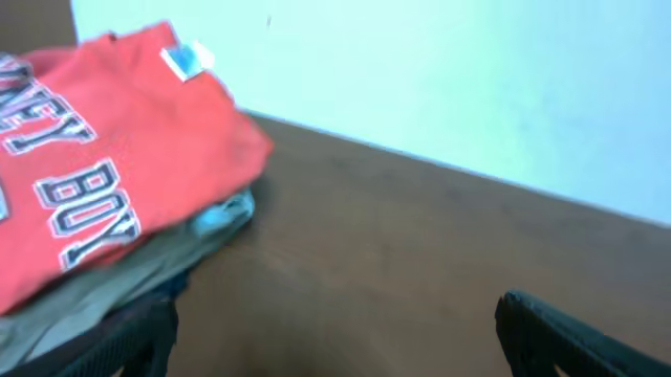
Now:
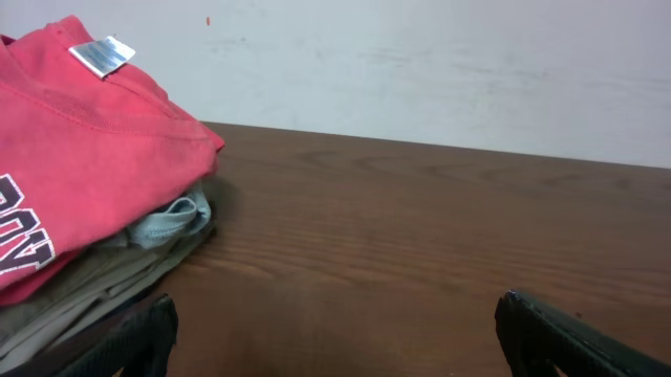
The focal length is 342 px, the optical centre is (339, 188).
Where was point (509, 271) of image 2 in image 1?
hidden
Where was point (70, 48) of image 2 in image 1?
[162, 51]
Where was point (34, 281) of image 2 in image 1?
[119, 253]
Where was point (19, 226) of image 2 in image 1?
[115, 205]
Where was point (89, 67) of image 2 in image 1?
[175, 71]
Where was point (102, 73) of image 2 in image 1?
[184, 78]
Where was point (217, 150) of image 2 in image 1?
[267, 155]
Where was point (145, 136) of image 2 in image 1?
[213, 137]
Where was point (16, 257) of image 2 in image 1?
[111, 233]
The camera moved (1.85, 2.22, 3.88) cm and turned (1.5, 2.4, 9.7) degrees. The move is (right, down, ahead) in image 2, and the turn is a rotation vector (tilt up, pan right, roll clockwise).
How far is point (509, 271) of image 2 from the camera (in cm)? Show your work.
Match in image 1: hidden, so can't triangulate
Depth by eye ≈ 36.0 cm
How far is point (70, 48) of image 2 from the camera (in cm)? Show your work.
Match in image 1: (162, 51)
Lens distortion: small
Without the rotation = (162, 51) rotated by (-1.5, -2.4, -9.7) degrees = (125, 91)
Shift in x = 125 − 70 = 55 px
Pixels from centre = 125 − 339 = -214 px
Depth = (focal length × move right − pixels from centre × move ahead) / shift = (342 × 1.85 − (-214) × 3.88) / 55 = (632.7 − (-830.32)) / 55 = 1463.02 / 55 = 26.6 cm
